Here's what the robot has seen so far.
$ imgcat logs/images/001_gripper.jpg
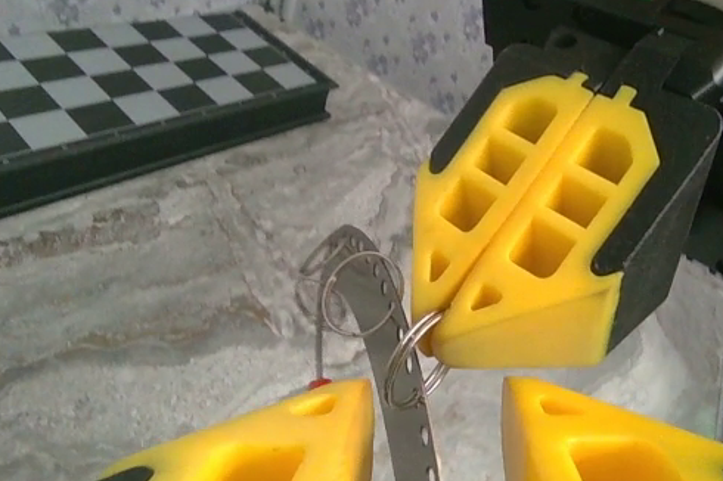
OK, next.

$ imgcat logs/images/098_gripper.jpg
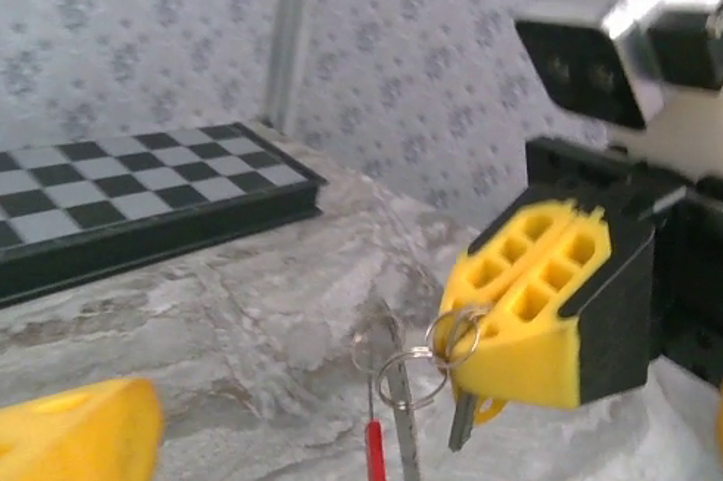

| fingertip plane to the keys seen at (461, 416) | 6.7 cm |
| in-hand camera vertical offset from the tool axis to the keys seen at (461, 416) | down by 7.2 cm |
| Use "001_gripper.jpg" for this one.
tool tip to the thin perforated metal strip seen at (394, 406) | 3.2 cm |
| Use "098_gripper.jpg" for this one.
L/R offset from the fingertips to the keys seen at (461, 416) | right by 0.9 cm |
